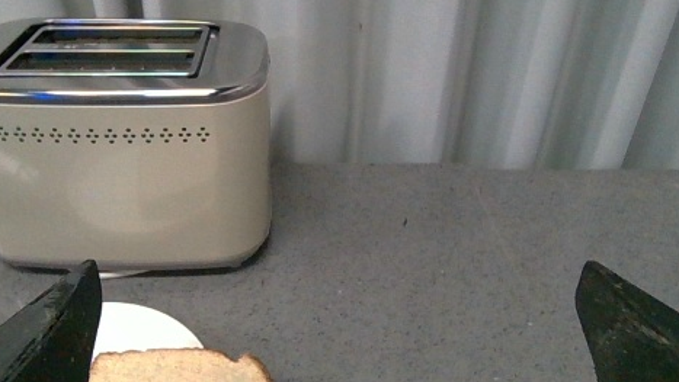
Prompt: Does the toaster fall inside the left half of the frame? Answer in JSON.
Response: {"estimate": "yes"}

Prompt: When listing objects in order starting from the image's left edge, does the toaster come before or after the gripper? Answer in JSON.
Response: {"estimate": "before"}

